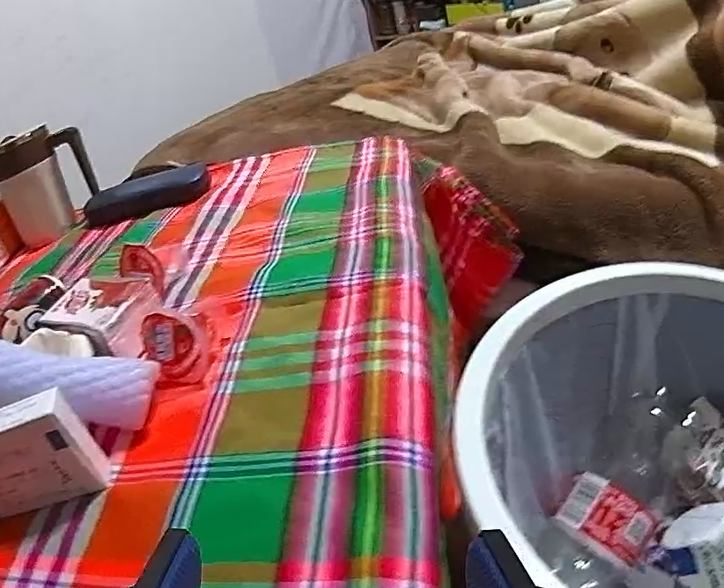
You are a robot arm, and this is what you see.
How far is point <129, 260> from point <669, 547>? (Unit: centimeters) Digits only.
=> 39.0
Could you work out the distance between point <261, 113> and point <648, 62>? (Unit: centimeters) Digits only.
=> 65.4
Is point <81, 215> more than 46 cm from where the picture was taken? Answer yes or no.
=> yes
